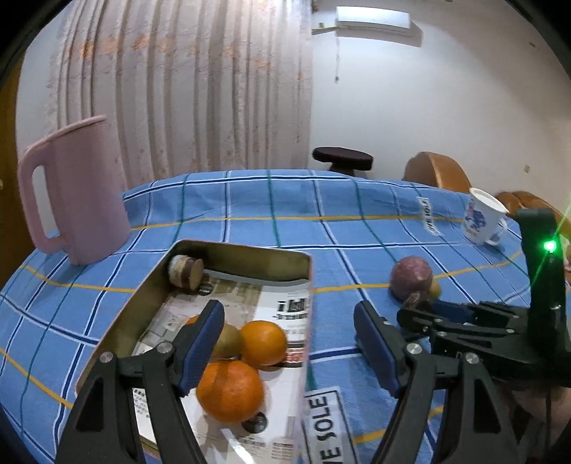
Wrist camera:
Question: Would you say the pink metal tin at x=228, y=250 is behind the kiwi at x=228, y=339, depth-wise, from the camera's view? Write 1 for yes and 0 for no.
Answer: 1

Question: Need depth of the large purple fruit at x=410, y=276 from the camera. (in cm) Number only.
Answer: 19.9

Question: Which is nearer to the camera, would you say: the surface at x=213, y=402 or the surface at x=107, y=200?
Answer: surface at x=213, y=402

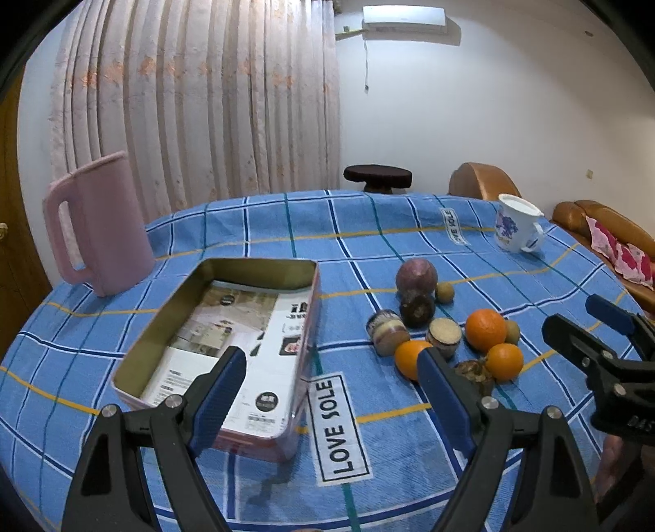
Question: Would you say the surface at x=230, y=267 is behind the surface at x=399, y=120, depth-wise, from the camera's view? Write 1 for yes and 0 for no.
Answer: 0

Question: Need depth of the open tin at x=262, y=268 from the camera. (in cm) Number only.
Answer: 28.9

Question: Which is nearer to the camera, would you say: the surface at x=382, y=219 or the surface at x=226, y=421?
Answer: surface at x=226, y=421

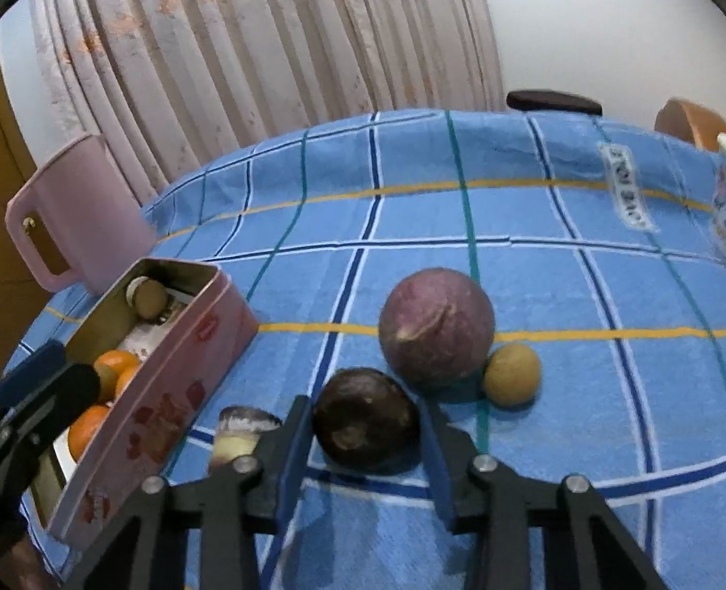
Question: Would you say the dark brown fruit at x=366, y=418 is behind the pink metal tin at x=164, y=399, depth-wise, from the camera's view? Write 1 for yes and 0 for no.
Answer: 0

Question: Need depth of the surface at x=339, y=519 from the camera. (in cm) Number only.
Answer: 10.0

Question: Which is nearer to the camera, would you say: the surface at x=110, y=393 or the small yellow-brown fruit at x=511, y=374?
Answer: small yellow-brown fruit at x=511, y=374

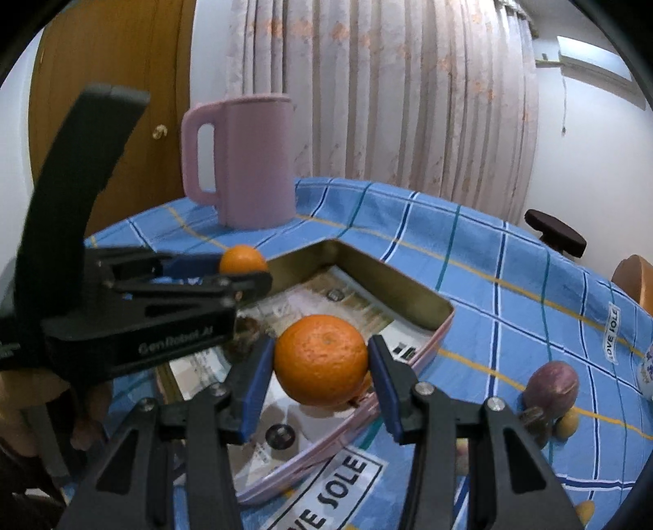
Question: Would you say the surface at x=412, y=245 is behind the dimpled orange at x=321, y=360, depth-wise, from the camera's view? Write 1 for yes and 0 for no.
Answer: 1

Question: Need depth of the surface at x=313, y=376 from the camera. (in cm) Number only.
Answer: 9.9

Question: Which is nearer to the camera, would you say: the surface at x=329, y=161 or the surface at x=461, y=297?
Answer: surface at x=461, y=297

